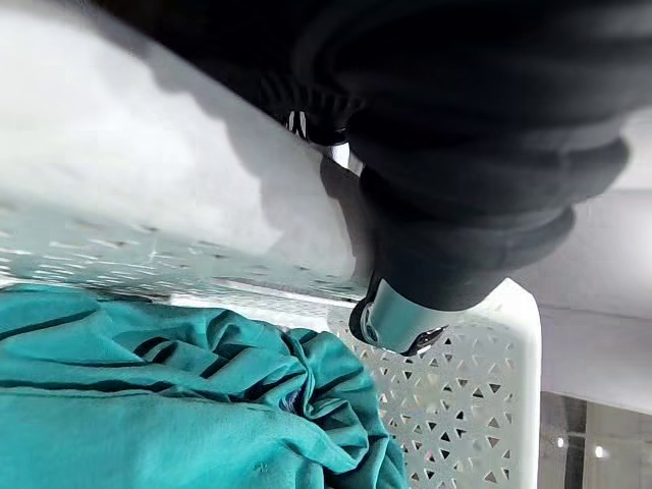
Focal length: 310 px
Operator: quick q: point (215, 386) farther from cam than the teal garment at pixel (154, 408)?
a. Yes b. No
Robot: a
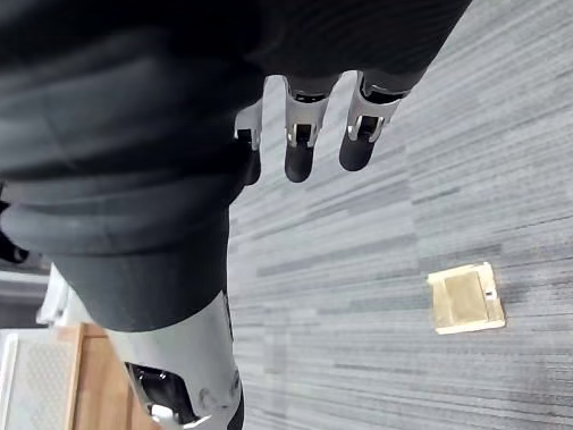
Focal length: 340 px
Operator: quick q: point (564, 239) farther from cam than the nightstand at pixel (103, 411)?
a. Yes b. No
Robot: b
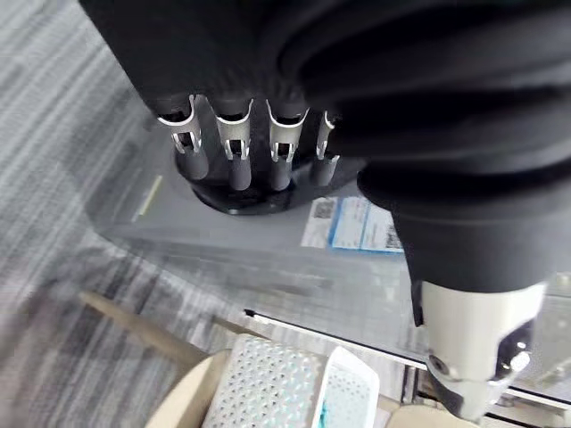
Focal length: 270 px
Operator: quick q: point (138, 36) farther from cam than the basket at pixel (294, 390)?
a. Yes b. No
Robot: b
